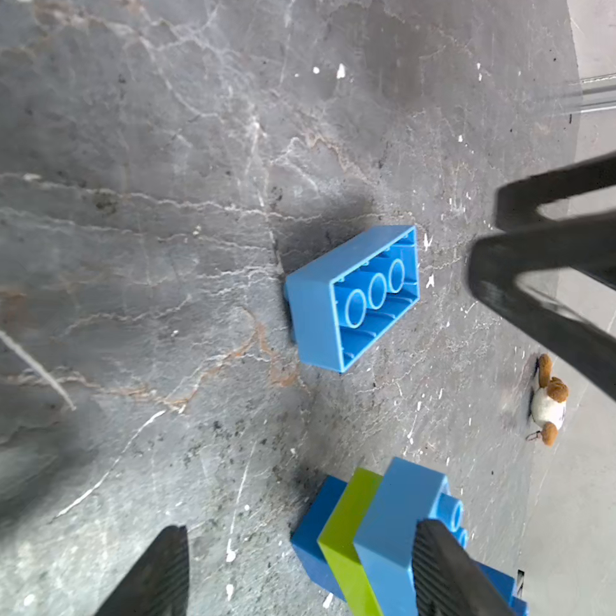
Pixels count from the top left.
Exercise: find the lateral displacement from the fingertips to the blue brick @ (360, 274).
From here, 2.2 cm to the right.
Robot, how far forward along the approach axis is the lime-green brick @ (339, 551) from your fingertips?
Roughly 3.5 cm ahead of the tips.
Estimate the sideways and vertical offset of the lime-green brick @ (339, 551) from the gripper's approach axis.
In the end effector's frame, pointing the fingers straight at the lime-green brick @ (339, 551) calls for a shift of 1.3 cm to the right and 4.9 cm down.
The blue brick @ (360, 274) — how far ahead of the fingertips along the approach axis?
That'd be 8.5 cm.
